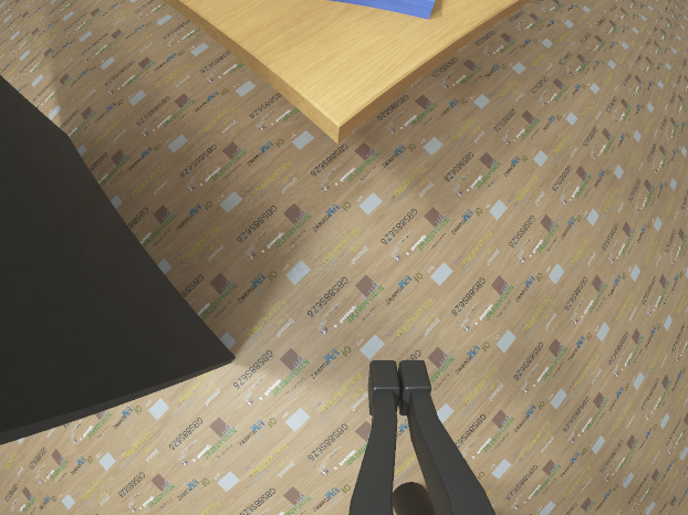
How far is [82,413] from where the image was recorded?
235 mm

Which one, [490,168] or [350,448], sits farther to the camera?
[490,168]

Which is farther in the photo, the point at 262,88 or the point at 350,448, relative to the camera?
the point at 262,88

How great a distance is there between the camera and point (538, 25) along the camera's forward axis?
1077mm

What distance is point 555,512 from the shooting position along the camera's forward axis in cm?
76.2

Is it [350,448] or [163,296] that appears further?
[350,448]

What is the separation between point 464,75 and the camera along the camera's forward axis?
0.99m

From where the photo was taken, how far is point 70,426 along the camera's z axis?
0.73 metres

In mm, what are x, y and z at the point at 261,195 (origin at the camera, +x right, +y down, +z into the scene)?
(-202, -153, 879)

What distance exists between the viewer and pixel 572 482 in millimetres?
782

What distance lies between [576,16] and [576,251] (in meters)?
1.10

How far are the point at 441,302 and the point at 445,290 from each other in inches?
1.21

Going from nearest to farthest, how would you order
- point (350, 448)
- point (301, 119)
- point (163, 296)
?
point (163, 296), point (350, 448), point (301, 119)

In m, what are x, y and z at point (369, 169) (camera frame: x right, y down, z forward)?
(0.065, -0.222, 0.909)

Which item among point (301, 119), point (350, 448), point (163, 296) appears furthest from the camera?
point (301, 119)

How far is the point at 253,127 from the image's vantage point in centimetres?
91.3

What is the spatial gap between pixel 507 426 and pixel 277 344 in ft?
2.02

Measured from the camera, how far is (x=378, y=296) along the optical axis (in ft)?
2.79

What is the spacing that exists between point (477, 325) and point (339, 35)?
754 mm

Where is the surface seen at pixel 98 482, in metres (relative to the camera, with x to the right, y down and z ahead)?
(-0.662, 0.606, 0.707)

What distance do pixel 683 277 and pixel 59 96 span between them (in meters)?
2.28

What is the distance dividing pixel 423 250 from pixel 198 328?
0.55m

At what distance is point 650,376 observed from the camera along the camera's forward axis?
2.800 feet
